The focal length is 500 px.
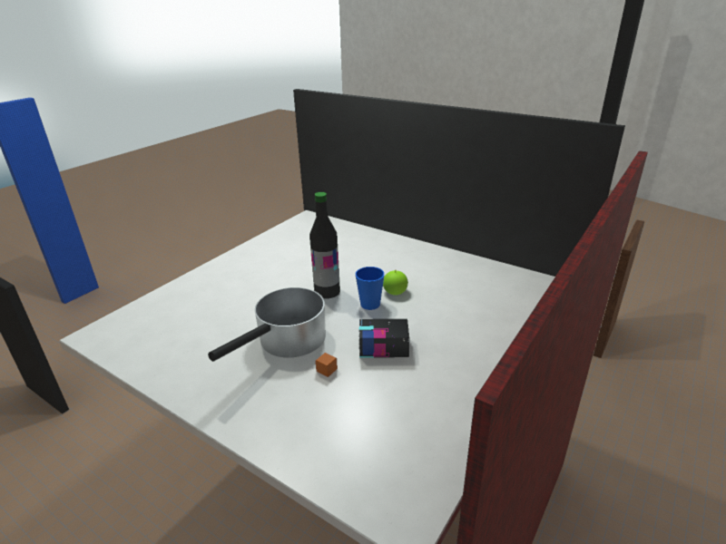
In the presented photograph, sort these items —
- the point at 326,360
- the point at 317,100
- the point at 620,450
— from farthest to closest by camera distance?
1. the point at 620,450
2. the point at 317,100
3. the point at 326,360

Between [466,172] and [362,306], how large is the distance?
1.726 feet

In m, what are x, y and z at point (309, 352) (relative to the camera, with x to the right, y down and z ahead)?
(-0.129, 0.195, 1.204)

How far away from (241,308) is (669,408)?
5.849ft

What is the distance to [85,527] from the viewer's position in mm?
1644

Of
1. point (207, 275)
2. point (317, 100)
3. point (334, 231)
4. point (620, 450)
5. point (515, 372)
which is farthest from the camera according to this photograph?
point (620, 450)

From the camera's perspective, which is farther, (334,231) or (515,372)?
(334,231)

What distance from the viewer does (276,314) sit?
1.305 m

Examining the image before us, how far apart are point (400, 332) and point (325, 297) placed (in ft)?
1.037

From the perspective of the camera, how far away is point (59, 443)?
1949mm

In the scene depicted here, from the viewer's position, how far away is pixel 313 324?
1.173 m

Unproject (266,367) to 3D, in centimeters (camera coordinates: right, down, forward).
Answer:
(-22.6, 22.4, 116.3)

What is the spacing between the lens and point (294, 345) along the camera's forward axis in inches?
46.26

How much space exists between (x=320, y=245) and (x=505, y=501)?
77.1 centimetres

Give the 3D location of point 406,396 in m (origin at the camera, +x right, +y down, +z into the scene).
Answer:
(0.093, 0.269, 1.072)

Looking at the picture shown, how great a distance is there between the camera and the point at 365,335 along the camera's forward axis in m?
1.163

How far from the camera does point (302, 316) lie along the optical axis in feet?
4.356

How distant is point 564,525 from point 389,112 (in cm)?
144.4

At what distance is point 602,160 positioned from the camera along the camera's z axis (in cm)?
127.5

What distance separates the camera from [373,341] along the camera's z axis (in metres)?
1.160

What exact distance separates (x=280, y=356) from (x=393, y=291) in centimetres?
37.4

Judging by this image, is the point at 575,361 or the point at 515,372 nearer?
the point at 515,372

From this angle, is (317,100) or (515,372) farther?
(317,100)
